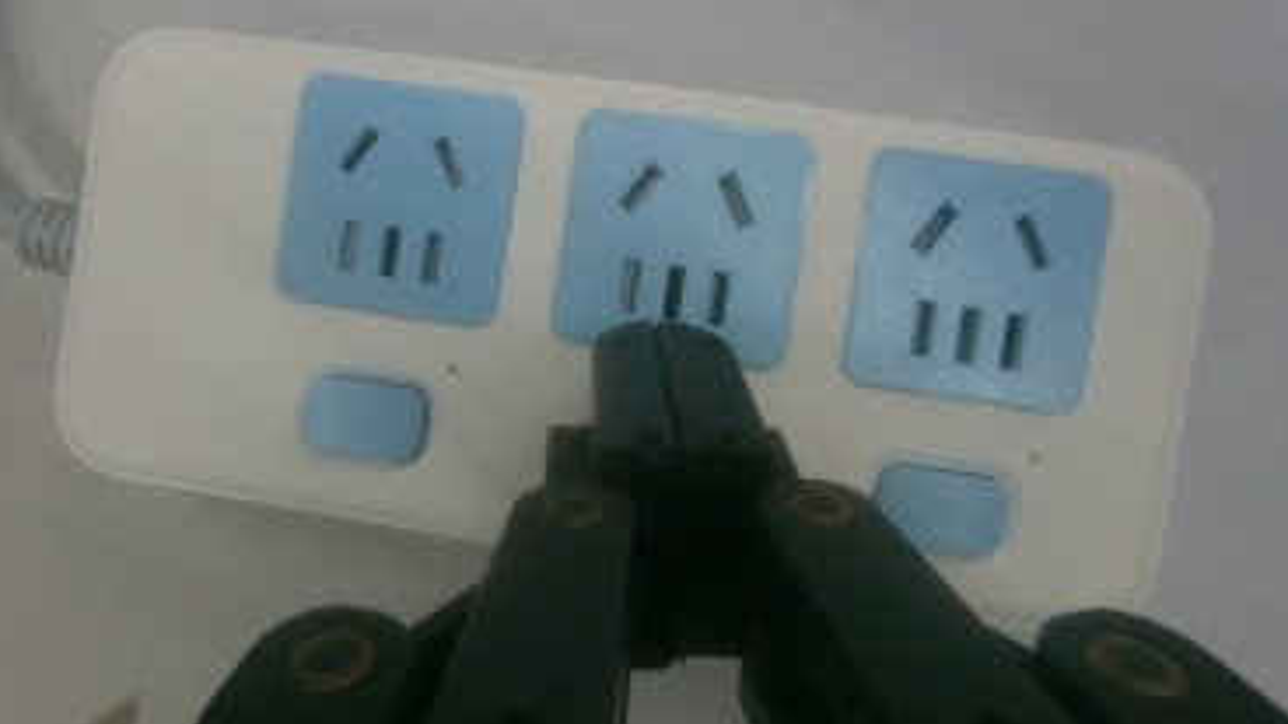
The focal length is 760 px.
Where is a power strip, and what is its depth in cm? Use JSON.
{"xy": [379, 222], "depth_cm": 11.2}
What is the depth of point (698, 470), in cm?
7.5
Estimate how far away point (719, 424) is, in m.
0.077
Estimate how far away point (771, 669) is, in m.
0.070
